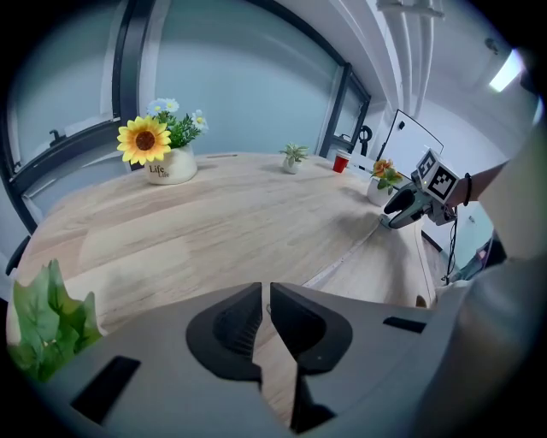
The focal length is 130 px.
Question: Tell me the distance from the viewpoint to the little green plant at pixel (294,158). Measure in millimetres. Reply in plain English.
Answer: Relative to the camera, the little green plant at pixel (294,158) sits at a depth of 352 millimetres.

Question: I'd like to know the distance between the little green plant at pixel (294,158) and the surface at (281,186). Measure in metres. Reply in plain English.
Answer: The direct distance between the little green plant at pixel (294,158) and the surface at (281,186) works out to 0.111 metres.

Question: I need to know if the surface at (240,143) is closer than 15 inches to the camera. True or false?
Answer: false

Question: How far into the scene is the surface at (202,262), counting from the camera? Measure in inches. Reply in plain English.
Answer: In camera coordinates, the surface at (202,262) has a depth of 5.2 inches.

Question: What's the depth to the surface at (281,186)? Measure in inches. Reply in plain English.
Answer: From where the picture was taken, the surface at (281,186) is about 12.3 inches away.

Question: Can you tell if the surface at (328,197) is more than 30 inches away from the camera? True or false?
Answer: false

